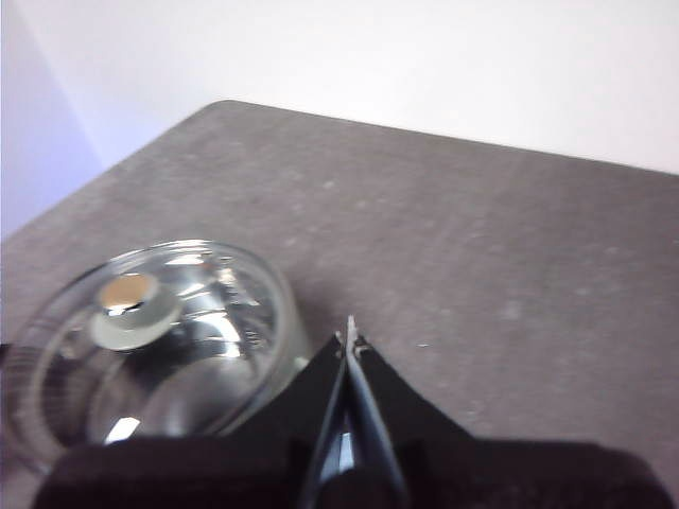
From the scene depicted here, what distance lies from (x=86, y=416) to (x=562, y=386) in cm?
46.2

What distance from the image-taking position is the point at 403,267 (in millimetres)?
625

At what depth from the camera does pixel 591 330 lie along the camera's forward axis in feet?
1.70

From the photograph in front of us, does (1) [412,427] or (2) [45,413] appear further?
(2) [45,413]

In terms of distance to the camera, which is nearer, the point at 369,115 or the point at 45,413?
the point at 45,413

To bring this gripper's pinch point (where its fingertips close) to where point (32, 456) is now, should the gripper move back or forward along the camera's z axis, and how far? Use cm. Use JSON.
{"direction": "forward", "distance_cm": 21.3}

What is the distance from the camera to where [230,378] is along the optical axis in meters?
0.53

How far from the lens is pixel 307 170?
0.83 m

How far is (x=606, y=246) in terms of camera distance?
1.988ft

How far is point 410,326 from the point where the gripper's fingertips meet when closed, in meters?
0.43

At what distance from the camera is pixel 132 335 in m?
0.37

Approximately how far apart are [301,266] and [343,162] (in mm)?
257

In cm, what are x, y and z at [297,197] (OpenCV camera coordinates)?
(-8.1, -8.9, 76.7)

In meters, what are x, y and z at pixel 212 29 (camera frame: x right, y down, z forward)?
(-0.274, -0.455, 0.975)

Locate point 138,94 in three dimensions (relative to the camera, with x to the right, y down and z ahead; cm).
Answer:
(-53.9, -40.8, 123.8)

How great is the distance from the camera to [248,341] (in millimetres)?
530

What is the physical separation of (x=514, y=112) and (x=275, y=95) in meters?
0.49

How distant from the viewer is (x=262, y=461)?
2.13 inches

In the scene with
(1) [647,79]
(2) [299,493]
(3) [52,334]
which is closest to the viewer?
(2) [299,493]

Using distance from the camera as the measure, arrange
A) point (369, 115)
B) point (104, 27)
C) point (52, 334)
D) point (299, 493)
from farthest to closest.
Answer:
point (104, 27)
point (369, 115)
point (52, 334)
point (299, 493)

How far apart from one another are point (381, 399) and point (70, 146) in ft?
5.32

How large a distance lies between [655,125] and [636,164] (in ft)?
0.22

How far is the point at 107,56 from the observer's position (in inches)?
47.29

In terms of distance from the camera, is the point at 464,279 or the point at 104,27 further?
the point at 104,27

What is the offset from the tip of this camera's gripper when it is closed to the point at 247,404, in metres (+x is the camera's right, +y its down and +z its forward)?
(-0.074, 0.086, 0.221)

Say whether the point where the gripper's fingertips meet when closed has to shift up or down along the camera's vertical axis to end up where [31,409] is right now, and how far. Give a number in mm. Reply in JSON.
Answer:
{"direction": "down", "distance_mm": 101}

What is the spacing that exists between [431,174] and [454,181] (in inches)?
1.67
